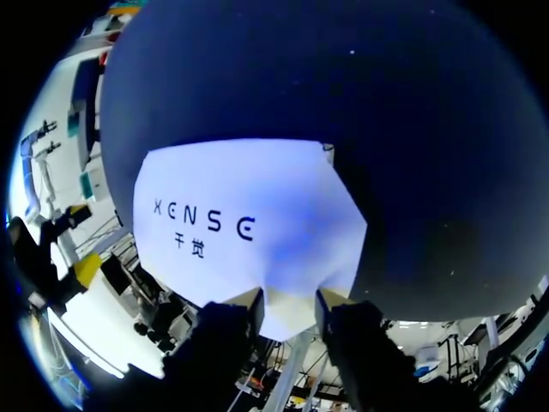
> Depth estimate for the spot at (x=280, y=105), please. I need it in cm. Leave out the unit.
12.4
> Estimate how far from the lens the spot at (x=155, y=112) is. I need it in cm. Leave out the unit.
17.2
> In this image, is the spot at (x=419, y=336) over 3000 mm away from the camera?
nope
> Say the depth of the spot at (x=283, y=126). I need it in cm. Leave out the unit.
13.3
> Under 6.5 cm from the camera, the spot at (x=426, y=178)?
nope
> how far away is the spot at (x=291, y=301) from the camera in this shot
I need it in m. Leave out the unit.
0.129
